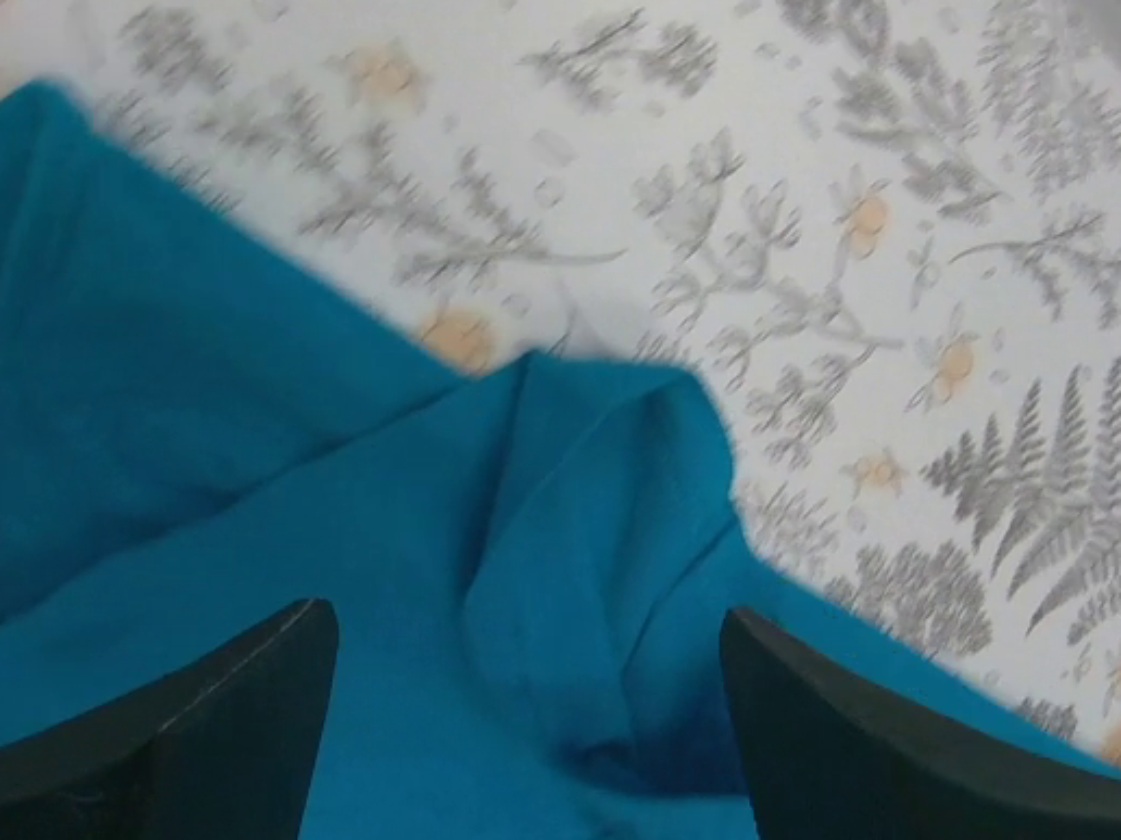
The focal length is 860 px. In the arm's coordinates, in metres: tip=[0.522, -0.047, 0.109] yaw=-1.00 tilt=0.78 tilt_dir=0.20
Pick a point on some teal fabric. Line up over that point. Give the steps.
Teal fabric: pixel (133, 439)
Spot straight below the gripper: (420, 542)
Offset right in the image ≈ -0.069 m
Offset up in the image ≈ 0.028 m
Image right, in the arm's axes = (cos(yaw), sin(yaw)) = (cos(-1.00), sin(-1.00)) = (0.540, -0.841)
Image up, in the arm's axes = (-sin(yaw), cos(yaw)) = (0.841, 0.540)
Move = offset right × image right + offset up × image up = -0.069 × (0.540, -0.841) + 0.028 × (0.841, 0.540) = (-0.014, 0.073) m
Goal = tip + move = (0.522, -0.047) + (-0.014, 0.073) = (0.508, 0.026) m
Distance to move = √((-0.014)² + 0.073²) = 0.074 m
Lined up before moving (within 0.02 m)? 0.074 ≥ 0.02, so no
